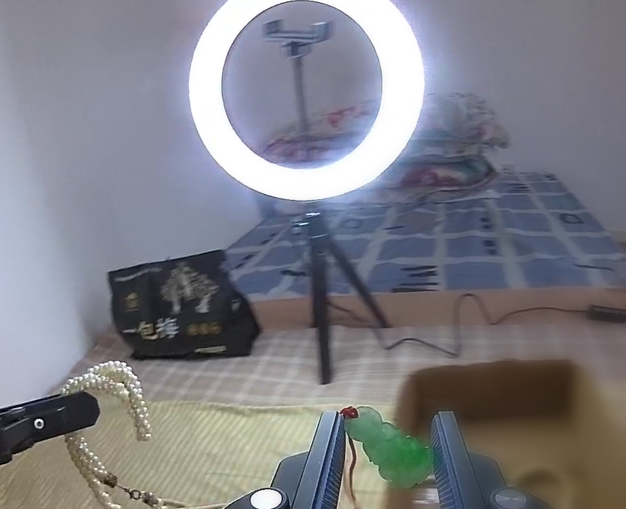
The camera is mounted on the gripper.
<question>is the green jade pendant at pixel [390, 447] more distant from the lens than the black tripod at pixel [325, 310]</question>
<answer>no</answer>
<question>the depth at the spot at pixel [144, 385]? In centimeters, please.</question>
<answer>about 53.3 cm</answer>
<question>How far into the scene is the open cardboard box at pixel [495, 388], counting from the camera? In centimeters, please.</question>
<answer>about 32.8 cm</answer>
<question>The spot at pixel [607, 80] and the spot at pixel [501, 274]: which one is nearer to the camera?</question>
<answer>the spot at pixel [501, 274]</answer>
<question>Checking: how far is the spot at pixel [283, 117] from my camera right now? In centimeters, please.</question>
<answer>about 43.7 cm</answer>
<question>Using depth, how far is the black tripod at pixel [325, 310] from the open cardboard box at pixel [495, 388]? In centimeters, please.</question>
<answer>about 22.3 cm</answer>
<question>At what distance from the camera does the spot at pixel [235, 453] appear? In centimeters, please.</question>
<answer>about 37.7 cm</answer>
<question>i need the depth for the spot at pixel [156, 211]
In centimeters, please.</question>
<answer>about 89.2 cm</answer>
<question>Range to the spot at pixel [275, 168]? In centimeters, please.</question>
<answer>about 45.1 cm</answer>
